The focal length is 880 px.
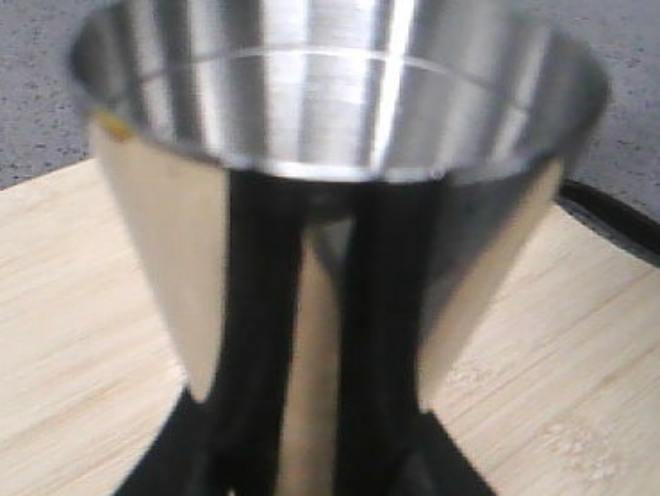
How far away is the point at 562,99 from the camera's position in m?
0.092

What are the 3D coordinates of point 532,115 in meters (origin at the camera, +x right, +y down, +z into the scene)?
(0.022, -0.015, 0.096)

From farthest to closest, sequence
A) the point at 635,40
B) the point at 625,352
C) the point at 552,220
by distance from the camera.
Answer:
the point at 635,40 > the point at 552,220 > the point at 625,352

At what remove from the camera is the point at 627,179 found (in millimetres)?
361

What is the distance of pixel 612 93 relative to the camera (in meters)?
0.414

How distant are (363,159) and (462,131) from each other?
0.013 meters

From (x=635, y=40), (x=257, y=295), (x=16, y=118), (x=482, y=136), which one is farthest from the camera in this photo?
(x=635, y=40)

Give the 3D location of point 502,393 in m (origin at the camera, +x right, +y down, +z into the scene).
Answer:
(0.047, 0.040, 0.248)

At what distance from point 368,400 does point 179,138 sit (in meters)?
0.039

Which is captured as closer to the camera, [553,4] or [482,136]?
[482,136]

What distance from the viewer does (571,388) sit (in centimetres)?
25.2

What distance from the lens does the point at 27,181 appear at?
1.001 ft

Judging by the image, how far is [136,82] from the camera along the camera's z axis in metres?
0.093

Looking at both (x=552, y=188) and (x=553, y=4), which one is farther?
(x=553, y=4)

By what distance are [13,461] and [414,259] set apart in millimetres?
185

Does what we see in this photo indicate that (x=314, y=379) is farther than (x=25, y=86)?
No

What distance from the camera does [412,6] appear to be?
4.04 inches

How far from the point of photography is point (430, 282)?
0.067m

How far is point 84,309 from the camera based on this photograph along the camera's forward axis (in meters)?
0.261

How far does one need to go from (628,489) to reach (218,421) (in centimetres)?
17.2

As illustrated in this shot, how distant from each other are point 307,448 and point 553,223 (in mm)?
241

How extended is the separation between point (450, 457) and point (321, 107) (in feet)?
0.143

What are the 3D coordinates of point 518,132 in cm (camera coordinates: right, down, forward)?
(2.1, -1.3, 9.8)
